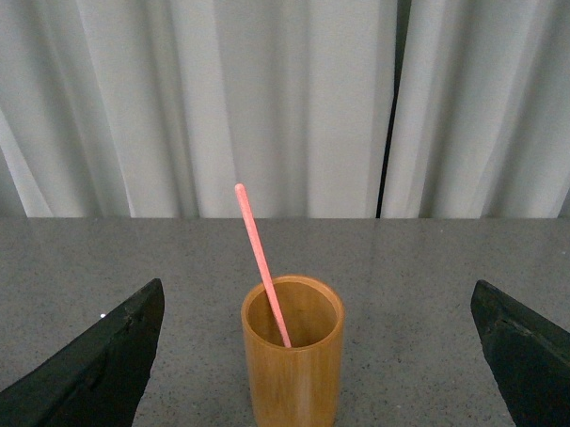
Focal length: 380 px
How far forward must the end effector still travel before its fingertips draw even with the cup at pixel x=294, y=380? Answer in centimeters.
10.0cm
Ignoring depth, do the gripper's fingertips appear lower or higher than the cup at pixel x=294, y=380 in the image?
higher
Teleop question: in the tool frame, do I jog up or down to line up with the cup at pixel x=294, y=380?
down
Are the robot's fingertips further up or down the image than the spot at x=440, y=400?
up
